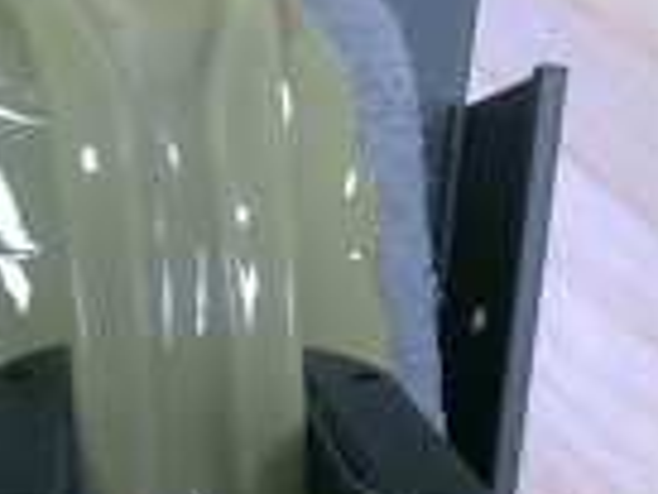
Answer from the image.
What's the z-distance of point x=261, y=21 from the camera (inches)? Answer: 4.0 in
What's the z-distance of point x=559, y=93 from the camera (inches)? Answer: 5.5 in
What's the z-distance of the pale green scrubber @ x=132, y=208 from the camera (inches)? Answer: 3.5 in
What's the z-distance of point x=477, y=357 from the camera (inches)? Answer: 5.6 in
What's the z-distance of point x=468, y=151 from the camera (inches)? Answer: 6.7 in
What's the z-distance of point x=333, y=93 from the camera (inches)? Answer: 4.9 in
